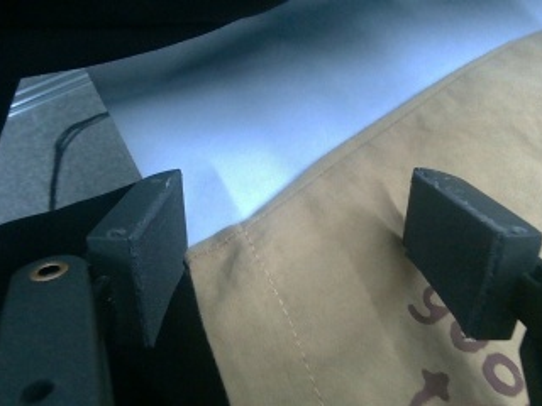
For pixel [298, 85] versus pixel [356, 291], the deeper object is pixel [298, 85].
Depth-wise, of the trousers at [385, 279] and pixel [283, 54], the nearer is the trousers at [385, 279].
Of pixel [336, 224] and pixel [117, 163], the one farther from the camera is pixel [117, 163].
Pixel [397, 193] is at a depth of 4 inches.
